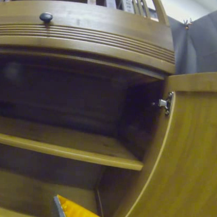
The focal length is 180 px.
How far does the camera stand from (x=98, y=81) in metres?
0.628

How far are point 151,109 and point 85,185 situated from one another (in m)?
0.497

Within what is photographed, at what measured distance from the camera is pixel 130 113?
0.581 meters

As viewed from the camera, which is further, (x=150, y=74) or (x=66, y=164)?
(x=66, y=164)

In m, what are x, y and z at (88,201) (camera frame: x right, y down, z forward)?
(-0.045, 0.415, 0.600)

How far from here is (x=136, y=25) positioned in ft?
1.123

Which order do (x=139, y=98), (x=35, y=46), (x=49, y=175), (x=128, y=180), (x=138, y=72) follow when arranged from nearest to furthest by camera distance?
(x=35, y=46), (x=138, y=72), (x=128, y=180), (x=139, y=98), (x=49, y=175)

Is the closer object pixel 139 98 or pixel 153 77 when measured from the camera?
pixel 153 77

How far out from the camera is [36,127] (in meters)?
0.478

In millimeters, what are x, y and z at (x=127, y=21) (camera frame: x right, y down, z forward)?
(70, -215, 339)

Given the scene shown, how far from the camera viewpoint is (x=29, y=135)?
1.211ft

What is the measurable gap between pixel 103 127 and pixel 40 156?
0.296 meters

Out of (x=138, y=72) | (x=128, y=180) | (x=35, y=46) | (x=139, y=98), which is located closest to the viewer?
(x=35, y=46)

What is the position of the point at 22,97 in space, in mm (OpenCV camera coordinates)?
(-314, -52, 572)

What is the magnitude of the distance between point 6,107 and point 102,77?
0.385 metres

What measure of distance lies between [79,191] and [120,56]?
625 millimetres

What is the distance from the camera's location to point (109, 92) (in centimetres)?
63.9

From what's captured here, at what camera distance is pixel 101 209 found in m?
0.515

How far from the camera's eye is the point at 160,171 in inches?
12.42

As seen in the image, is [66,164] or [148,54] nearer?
[148,54]

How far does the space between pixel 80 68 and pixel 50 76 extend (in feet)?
0.625

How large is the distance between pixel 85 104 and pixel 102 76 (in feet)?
0.438

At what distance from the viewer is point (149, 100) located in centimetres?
44.4
